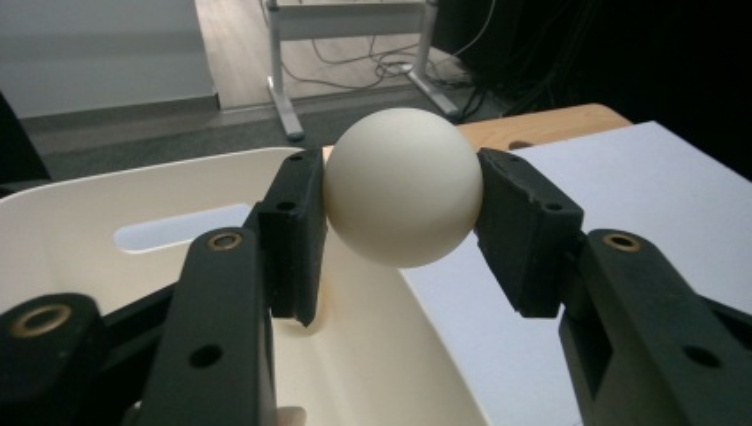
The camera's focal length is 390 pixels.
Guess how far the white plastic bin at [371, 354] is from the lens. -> Roughly 24.0 cm.
